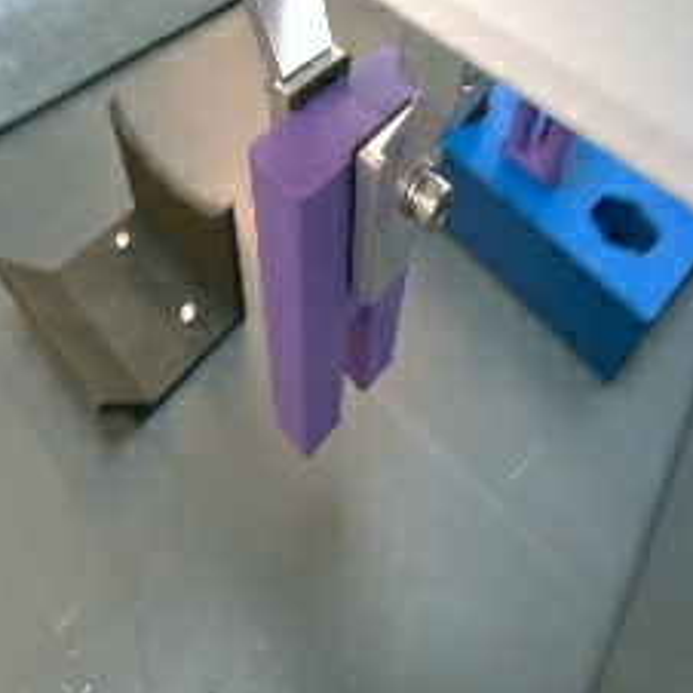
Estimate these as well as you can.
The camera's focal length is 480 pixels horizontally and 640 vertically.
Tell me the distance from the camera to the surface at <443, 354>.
324 mm.
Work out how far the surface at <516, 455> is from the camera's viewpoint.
293 mm.
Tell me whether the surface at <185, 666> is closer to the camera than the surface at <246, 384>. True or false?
True.
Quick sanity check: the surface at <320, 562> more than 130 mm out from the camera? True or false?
True.
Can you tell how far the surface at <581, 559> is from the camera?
266 mm.
